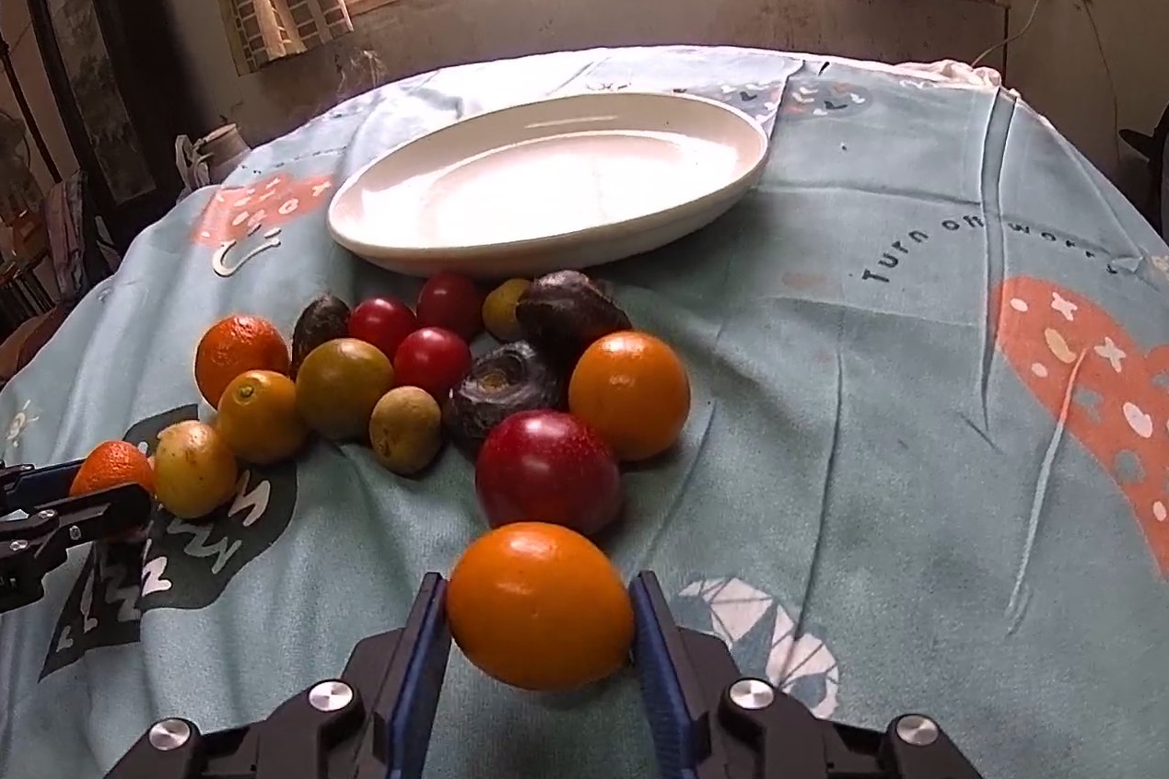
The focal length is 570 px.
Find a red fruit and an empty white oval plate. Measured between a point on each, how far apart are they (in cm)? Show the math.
Red fruit: pixel (546, 471), depth: about 14.3 cm
Empty white oval plate: pixel (552, 180), depth: about 32.5 cm
Offset across the image: about 17.1 cm
Depth offset = 32.5 - 14.3 = 18.2 cm
Straight-line distance = sqrt(offset across the image^2 + depth offset^2) = sqrt(17.1^2 + 18.2^2) = 25.0 cm
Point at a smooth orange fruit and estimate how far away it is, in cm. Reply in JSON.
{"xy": [539, 593], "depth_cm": 10.8}
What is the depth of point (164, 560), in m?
0.182
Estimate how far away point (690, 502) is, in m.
0.160
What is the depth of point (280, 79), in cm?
116.2
